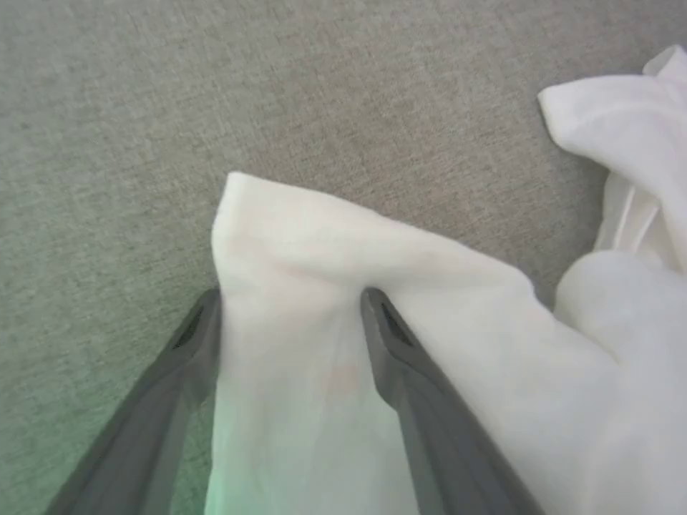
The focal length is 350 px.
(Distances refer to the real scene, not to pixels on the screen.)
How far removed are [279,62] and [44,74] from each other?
7.0cm

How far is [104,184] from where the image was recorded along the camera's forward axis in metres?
0.089

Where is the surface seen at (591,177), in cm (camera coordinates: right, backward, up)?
(9.4, -14.0, 3.1)

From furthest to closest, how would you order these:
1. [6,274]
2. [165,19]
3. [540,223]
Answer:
[540,223], [165,19], [6,274]

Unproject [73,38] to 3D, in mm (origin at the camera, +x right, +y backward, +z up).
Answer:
(-81, -93, 66)

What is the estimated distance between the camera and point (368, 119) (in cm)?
11.5

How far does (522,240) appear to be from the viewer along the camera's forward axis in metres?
0.127

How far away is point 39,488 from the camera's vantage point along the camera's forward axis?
0.077 metres

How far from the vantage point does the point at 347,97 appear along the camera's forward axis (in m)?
0.114

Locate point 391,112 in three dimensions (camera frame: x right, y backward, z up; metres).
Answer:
(0.016, -0.118, 0.048)

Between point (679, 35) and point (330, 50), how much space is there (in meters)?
0.183

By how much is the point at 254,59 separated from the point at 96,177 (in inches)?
2.36

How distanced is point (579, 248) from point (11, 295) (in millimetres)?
180

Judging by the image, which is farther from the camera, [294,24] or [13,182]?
[294,24]

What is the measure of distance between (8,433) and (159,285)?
51mm

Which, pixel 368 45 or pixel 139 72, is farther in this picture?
pixel 368 45

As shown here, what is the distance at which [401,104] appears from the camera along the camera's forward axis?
119 millimetres

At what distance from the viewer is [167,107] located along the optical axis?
0.318 ft

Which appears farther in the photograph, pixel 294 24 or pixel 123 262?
pixel 294 24

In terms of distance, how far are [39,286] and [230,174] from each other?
5.8cm

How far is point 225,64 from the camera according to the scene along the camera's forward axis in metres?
0.104

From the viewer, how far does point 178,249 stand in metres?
0.093

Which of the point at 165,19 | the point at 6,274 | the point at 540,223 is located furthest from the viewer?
the point at 540,223
